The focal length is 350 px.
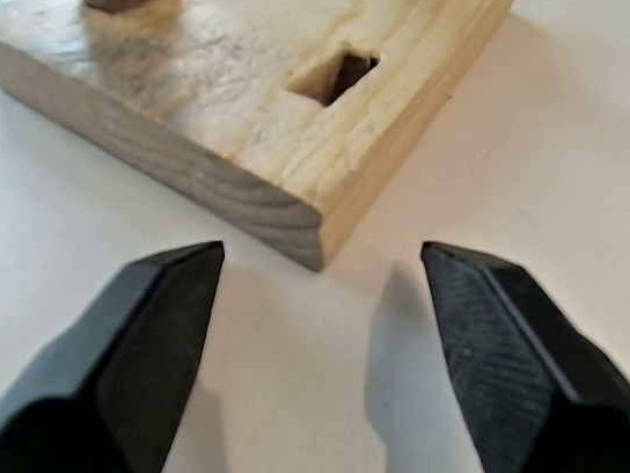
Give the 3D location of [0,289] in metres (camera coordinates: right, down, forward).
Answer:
(-0.085, 0.014, 0.093)

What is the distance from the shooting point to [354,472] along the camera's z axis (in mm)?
78

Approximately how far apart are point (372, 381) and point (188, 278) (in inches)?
2.06

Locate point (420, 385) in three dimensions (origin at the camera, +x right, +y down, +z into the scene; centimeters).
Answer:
(2.7, 3.8, 9.0)

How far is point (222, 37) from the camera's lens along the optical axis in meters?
0.12

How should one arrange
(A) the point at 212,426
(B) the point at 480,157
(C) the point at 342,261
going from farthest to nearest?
1. (B) the point at 480,157
2. (C) the point at 342,261
3. (A) the point at 212,426

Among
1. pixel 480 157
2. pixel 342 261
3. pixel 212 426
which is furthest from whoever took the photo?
pixel 480 157

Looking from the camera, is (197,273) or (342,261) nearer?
(197,273)

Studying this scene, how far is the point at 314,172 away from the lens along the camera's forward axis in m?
0.09

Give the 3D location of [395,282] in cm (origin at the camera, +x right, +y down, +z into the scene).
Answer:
(2.4, 1.4, 10.6)

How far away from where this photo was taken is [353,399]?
0.09 metres

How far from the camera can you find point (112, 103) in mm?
103

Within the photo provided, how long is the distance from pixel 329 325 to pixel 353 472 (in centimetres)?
3.4

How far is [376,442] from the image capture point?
82 millimetres

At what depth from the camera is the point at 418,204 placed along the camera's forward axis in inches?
4.82

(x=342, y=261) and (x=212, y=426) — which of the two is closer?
(x=212, y=426)

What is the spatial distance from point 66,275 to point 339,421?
8.3 centimetres

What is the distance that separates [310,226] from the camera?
0.303 ft

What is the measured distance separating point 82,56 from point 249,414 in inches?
4.70

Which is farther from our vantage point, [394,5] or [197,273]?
[394,5]

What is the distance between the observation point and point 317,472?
0.253 ft

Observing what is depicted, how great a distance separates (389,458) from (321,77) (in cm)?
11.6

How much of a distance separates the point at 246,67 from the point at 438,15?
0.09 m
